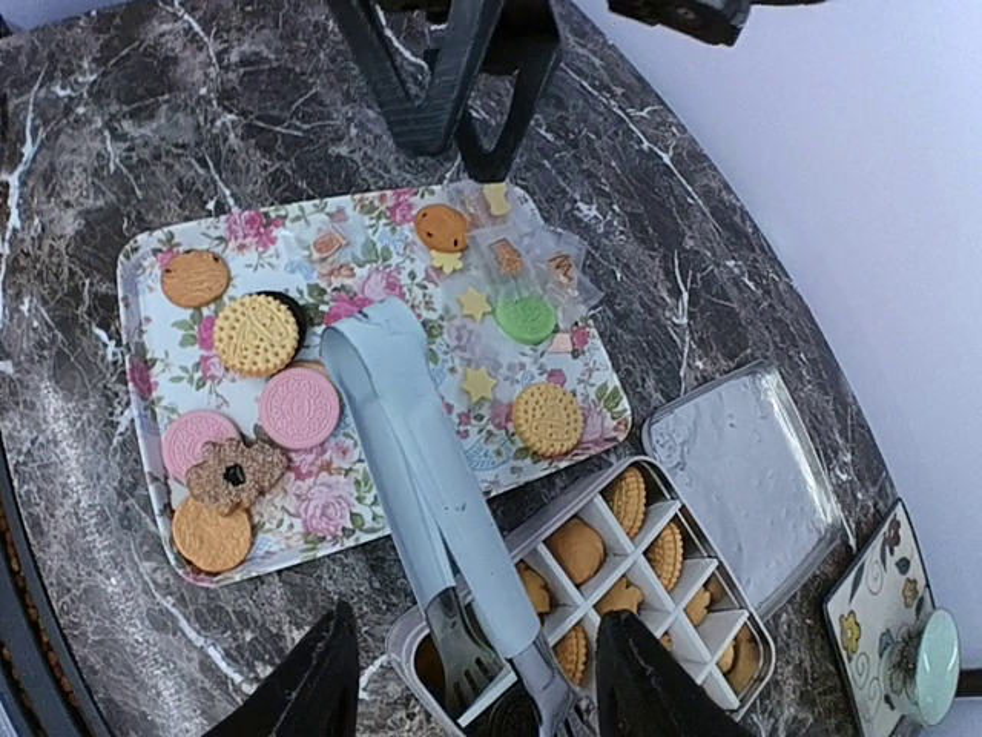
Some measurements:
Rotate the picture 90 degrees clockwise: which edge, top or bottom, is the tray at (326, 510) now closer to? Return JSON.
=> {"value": "top"}
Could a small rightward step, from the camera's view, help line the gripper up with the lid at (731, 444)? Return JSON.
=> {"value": "yes"}
